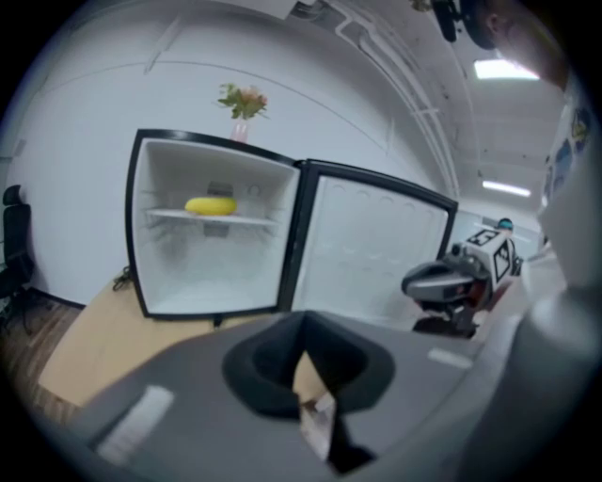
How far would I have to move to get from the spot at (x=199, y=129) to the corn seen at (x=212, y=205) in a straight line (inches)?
31.3 inches
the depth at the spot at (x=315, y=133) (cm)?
99.8 centimetres
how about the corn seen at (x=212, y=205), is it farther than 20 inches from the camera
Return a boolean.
false
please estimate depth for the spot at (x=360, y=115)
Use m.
1.151 metres
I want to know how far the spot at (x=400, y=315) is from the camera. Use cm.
33.0 centimetres
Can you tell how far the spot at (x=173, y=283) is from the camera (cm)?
36.8 centimetres
